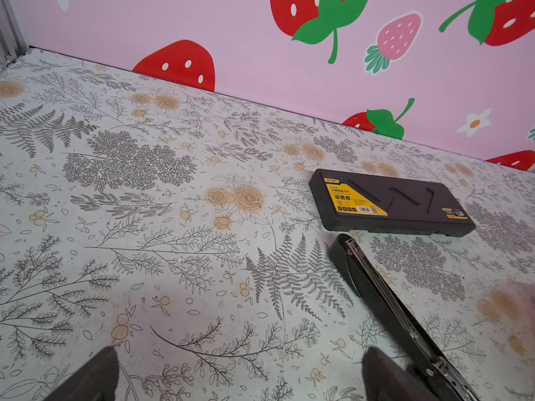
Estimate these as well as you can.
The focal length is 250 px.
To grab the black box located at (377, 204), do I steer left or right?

right

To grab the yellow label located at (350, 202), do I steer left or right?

right

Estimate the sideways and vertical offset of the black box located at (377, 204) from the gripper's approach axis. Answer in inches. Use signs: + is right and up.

(7.7, -2.2)

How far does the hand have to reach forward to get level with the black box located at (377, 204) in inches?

10.2

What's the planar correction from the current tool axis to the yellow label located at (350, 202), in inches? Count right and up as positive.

(5.9, -1.9)

